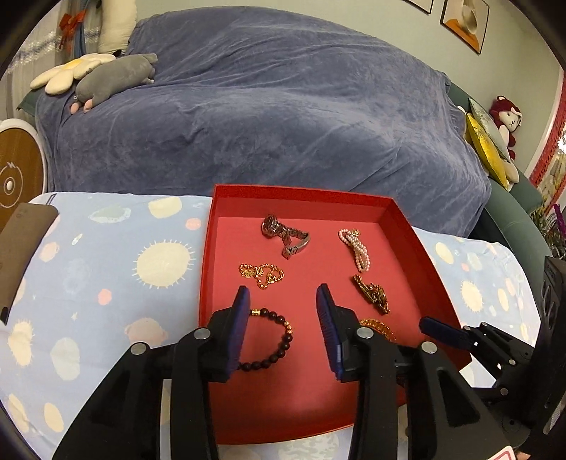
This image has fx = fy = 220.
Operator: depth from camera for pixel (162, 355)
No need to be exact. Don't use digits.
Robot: Seven centimetres
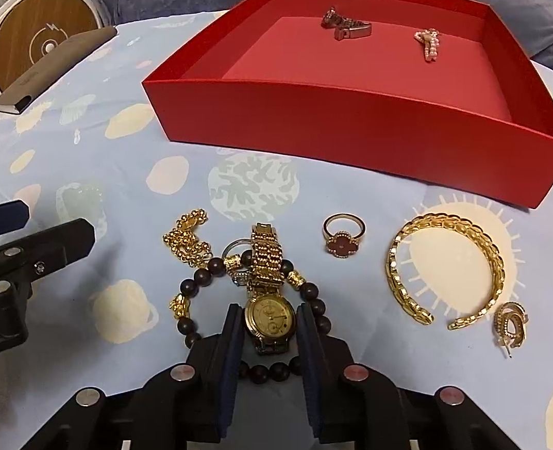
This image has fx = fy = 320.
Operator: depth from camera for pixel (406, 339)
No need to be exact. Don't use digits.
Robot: Twelve centimetres
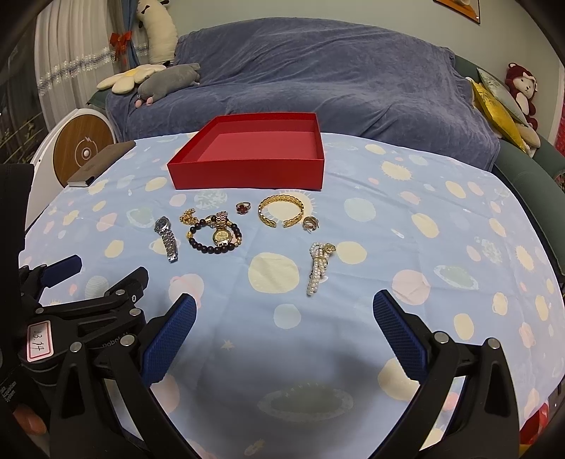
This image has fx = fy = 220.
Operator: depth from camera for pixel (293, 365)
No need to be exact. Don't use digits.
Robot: Fifteen centimetres
